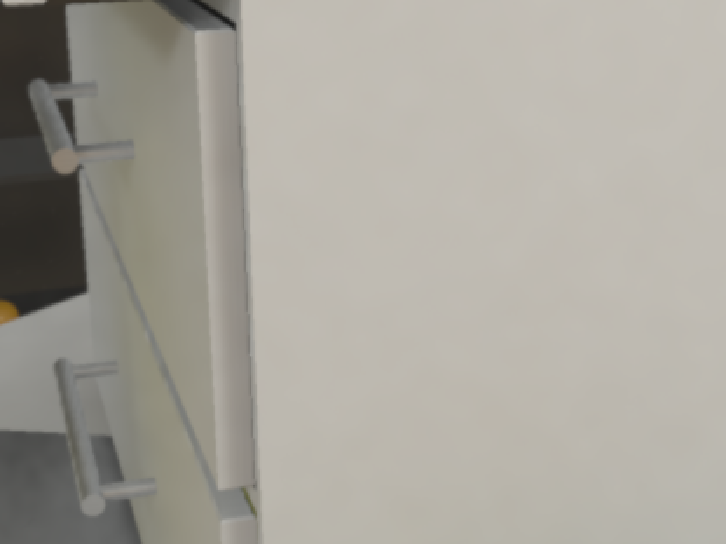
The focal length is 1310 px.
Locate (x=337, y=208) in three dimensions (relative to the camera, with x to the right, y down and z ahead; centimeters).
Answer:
(-0.8, -1.9, 39.8)

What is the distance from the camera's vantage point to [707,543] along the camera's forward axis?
0.480 metres

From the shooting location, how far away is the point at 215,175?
0.395 meters

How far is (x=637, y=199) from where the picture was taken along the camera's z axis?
0.428m

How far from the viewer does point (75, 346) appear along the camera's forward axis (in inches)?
39.31

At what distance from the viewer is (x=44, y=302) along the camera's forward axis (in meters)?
2.188

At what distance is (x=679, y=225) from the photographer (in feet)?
1.428

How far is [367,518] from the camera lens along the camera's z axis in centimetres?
43.5

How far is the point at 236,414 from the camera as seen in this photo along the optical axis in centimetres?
42.2

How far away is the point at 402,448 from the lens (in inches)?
16.95
